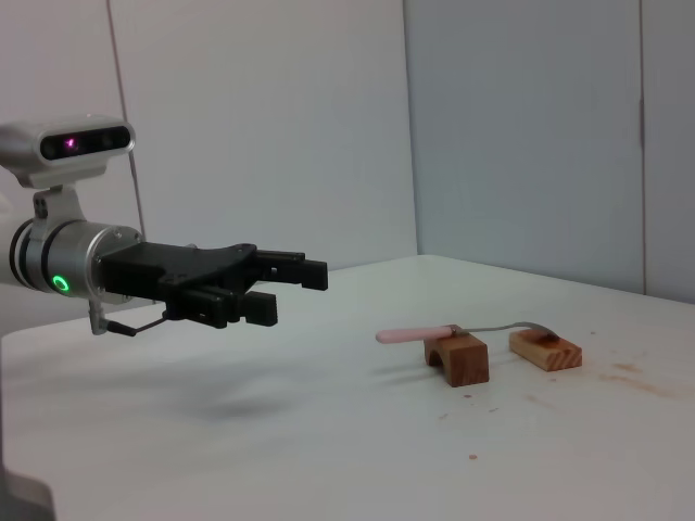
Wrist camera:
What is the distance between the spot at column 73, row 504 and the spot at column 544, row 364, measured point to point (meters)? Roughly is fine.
approximately 0.33 metres

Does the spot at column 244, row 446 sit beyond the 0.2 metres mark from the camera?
yes

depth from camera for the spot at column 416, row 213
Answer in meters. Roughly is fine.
approximately 1.03 metres

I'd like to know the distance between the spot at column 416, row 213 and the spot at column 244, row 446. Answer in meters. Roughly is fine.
approximately 0.66 metres

